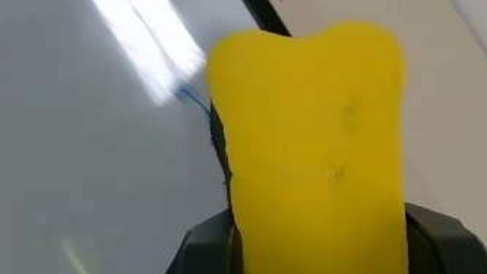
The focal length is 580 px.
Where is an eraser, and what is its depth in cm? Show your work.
Pixel: (313, 119)
Edge pixels: (244, 248), (404, 234)
Size in pixels = sqrt((404 - 244)**2 + (248 - 234)**2) = 161 px
True size ~ 2.4 cm
Depth = focal length * true size / size in pixels = 580 * 2.4 / 161 = 8.6 cm
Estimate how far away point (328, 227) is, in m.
0.09
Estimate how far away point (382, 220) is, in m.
0.09
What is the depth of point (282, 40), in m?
0.10
